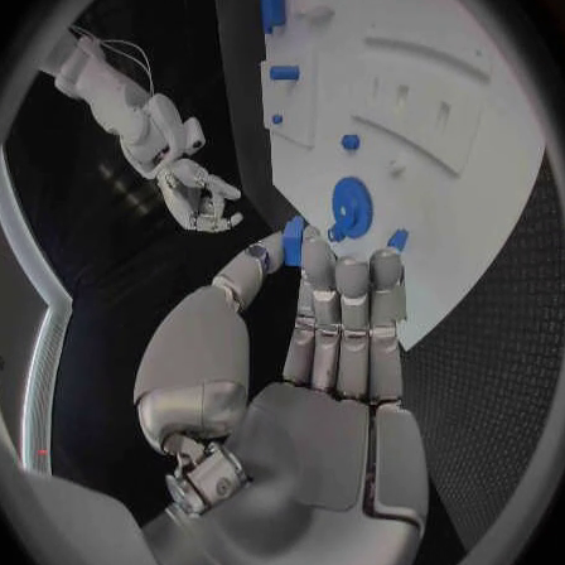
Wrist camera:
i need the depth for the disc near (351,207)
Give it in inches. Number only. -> 7.2
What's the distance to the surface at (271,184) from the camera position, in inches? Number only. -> 16.9
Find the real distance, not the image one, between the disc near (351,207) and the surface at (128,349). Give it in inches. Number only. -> 42.8
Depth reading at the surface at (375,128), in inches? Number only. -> 5.1
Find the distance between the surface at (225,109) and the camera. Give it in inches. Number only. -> 19.5
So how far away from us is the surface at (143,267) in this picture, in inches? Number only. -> 40.2
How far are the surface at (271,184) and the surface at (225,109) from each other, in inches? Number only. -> 14.3
